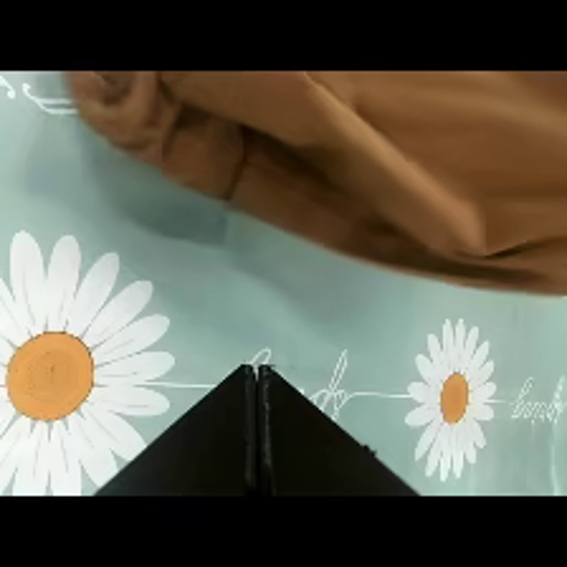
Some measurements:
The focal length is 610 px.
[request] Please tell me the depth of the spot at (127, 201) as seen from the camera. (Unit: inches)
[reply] Roughly 11.0 in
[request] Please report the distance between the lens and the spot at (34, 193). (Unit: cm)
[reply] Roughly 25.3 cm
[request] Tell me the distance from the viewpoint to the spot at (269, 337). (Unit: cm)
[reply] Roughly 33.9 cm
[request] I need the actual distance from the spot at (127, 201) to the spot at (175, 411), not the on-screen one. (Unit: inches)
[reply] Roughly 4.1 in
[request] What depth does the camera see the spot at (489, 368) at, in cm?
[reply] Roughly 49.5 cm
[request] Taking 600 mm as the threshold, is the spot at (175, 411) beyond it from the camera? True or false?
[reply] False
